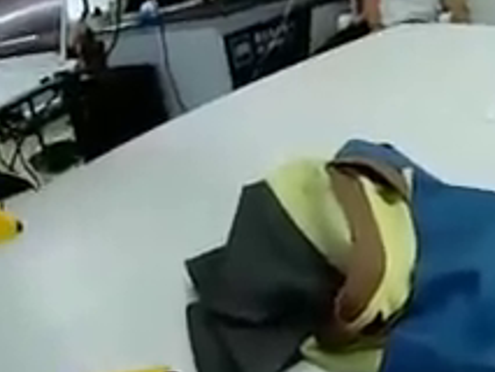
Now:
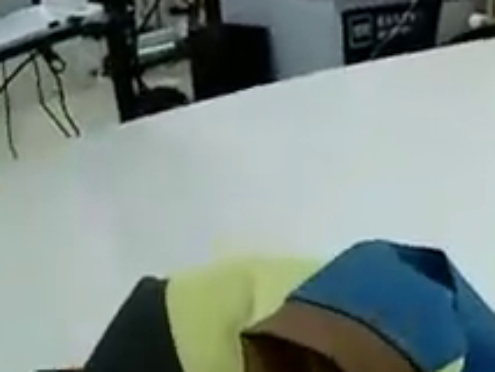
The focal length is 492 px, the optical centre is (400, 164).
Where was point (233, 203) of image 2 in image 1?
[239, 171]
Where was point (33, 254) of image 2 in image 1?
[113, 232]
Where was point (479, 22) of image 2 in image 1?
[347, 22]
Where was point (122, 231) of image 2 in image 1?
[172, 203]
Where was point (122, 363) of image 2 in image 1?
[256, 220]
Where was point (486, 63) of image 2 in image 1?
[369, 56]
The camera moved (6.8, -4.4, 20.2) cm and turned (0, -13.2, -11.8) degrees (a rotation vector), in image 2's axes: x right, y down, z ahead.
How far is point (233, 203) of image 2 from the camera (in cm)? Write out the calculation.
In image 1: (239, 171)
Lens distortion: too large to triangulate
Depth: about 33.9 cm
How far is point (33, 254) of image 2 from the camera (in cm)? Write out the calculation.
In image 1: (113, 232)
Lens distortion: too large to triangulate
Depth: about 26.5 cm
